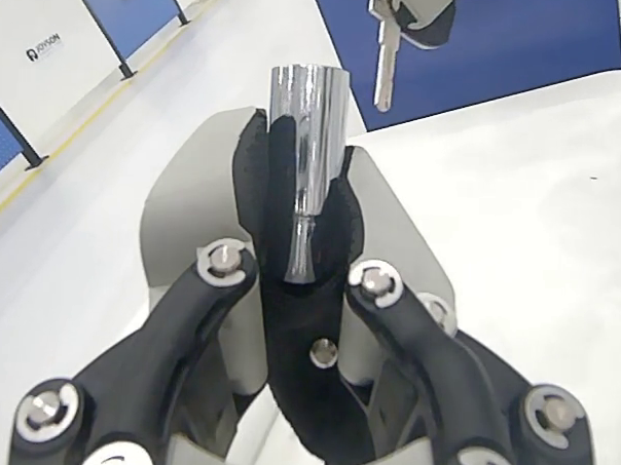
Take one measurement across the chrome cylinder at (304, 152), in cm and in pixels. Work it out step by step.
Physical span ≈ 4.9 cm
Edge pixels: (296, 283), (311, 64)
Apparent span = √((311 − 296)² + (283 − 64)²) = 220 px
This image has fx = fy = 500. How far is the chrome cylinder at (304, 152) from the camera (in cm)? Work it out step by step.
Distance from the camera = focal length × physical span / apparent span = 500 × 4.9 / 220 = 11.1 cm
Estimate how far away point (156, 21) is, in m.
5.224
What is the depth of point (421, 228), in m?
0.552
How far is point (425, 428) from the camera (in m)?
0.069
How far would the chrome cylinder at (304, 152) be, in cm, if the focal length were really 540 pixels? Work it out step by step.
Distance from the camera = focal length × physical span / apparent span = 540 × 4.9 / 220 = 12.0 cm
